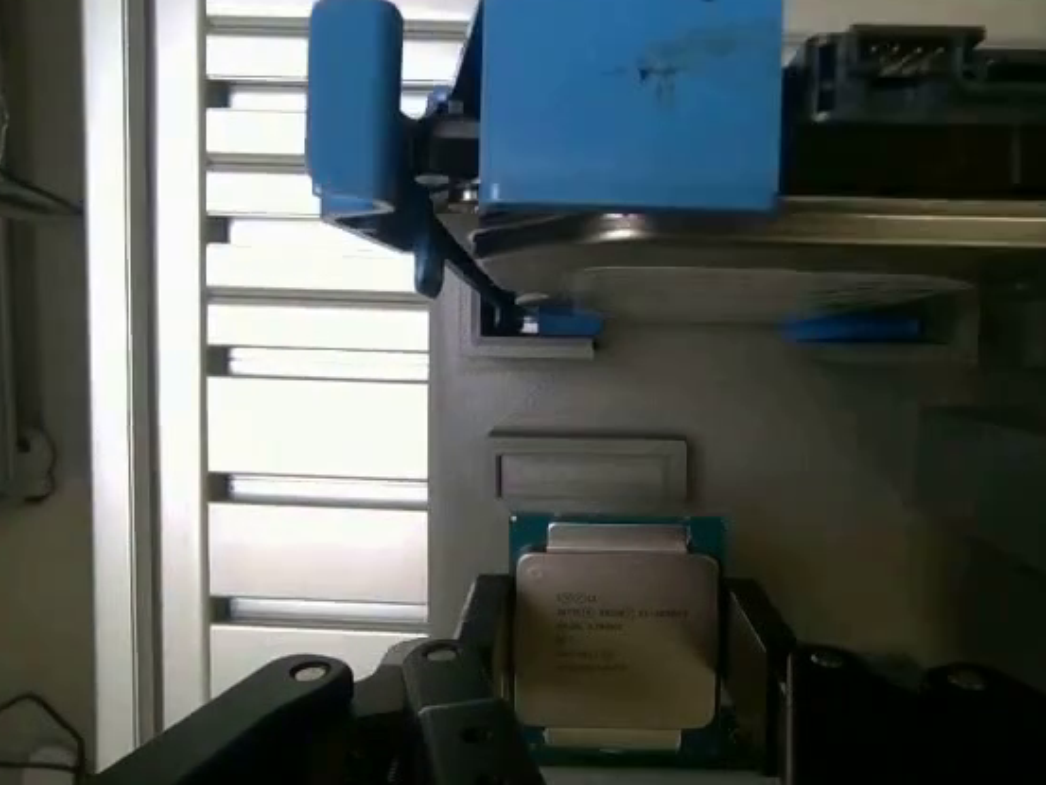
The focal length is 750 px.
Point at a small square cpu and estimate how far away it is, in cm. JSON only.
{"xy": [615, 625], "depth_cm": 13.8}
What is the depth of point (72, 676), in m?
1.097
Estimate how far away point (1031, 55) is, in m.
0.068
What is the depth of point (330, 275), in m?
0.226
